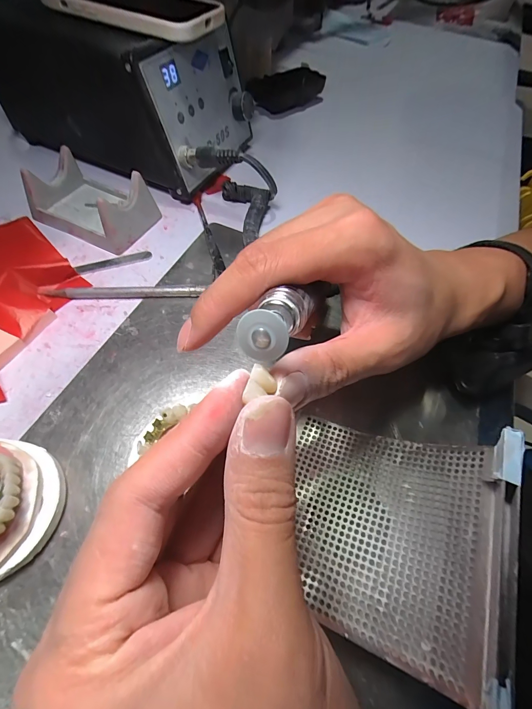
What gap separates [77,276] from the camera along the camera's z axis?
0.271 meters

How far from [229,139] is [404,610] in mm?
417

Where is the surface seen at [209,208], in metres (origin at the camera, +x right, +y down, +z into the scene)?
(-0.057, -0.149, 0.333)

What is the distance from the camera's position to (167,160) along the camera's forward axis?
0.984 ft

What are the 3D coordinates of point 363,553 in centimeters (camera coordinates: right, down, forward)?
(4.8, 9.8, 16.1)

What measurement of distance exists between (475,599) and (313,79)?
63.3 cm

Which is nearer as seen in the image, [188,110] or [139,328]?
[139,328]

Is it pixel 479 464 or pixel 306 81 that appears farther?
pixel 306 81

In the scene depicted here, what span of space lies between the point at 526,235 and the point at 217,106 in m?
0.306

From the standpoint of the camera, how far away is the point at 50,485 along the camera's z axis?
0.581 feet

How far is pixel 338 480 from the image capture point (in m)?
0.187

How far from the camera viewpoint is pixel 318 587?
15.8cm

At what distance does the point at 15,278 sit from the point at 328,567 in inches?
11.29

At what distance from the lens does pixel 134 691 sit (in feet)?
0.226

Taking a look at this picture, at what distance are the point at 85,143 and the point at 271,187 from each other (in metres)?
0.203

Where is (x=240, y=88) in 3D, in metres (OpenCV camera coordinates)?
(-0.028, -0.288, 0.354)

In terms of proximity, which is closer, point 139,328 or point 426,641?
point 426,641

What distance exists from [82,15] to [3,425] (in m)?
0.340

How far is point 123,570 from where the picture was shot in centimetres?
7.7

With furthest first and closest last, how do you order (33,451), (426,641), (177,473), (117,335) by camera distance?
(117,335) > (33,451) > (426,641) > (177,473)

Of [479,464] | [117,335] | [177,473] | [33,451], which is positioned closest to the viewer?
[177,473]

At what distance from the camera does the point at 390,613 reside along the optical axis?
141 mm

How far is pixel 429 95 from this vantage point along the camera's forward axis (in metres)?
0.695
